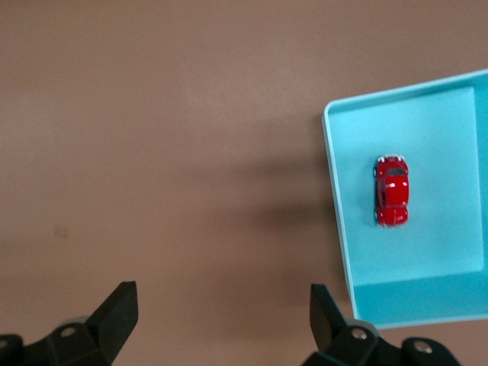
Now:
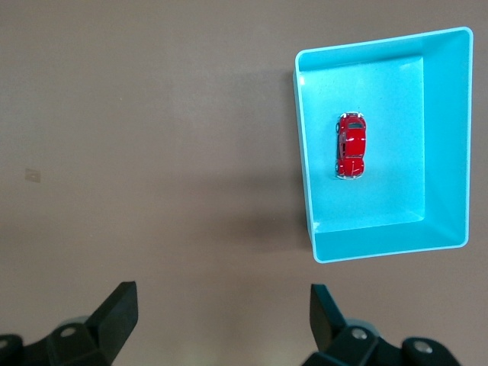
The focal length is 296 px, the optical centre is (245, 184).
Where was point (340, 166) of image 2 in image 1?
[380, 214]
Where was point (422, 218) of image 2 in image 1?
[480, 268]
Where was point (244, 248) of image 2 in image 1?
[276, 302]
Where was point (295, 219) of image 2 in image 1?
[331, 270]
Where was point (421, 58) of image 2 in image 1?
[472, 89]
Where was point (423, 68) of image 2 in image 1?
[475, 100]
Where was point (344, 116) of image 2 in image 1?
[382, 160]
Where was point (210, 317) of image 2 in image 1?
out of view
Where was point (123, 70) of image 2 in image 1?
[142, 123]
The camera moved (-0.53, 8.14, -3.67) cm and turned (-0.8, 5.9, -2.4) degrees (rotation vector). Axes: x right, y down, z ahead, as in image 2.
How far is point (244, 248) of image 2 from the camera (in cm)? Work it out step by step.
Same point in image 1: (276, 302)
Lens distortion: small
Without the rotation = (276, 302) rotated by (0.8, -5.9, 2.4) degrees = (241, 297)
Disparity in y = 297 - 248 = 49 px
Pixels from centre = 297 - 184 = 113 px
Depth = (focal length × move down - pixels from centre × move ahead) / disparity = (296 × 8.14 - 113 × (-3.67)) / 49 = (2409.44 - (-414.71)) / 49 = 2824.15 / 49 = 57.6 cm
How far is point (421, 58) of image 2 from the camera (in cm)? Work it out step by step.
Same point in image 1: (472, 89)
Lens distortion: small
Without the rotation = (472, 89) rotated by (0.8, -5.9, 2.4) degrees = (431, 100)
Disparity in y = 100 - 58 = 42 px
Pixels from centre = 100 - 184 = -84 px
Depth = (focal length × move down - pixels from centre × move ahead) / disparity = (296 × 8.14 - (-84) × (-3.67)) / 42 = (2409.44 - 308.28) / 42 = 2101.16 / 42 = 50.0 cm
